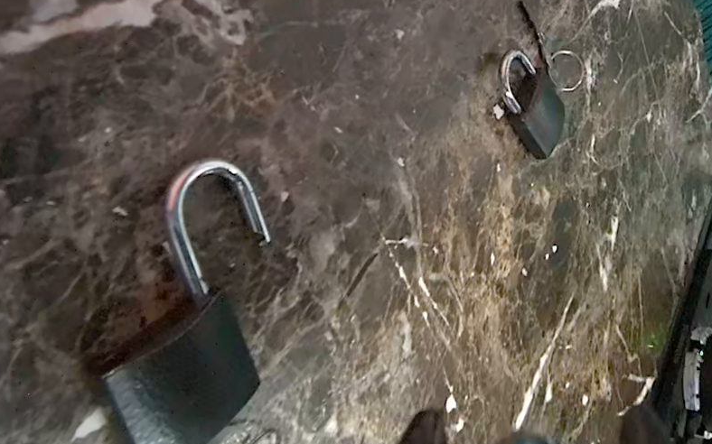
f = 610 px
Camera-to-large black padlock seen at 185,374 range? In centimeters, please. 16.9
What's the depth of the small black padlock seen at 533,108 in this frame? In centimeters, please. 27.0
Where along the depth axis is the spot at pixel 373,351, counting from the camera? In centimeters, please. 22.5
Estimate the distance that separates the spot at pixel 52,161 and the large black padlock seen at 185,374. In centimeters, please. 5.5
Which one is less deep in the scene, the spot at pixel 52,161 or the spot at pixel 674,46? spot at pixel 52,161
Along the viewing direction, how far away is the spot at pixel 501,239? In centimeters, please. 27.4
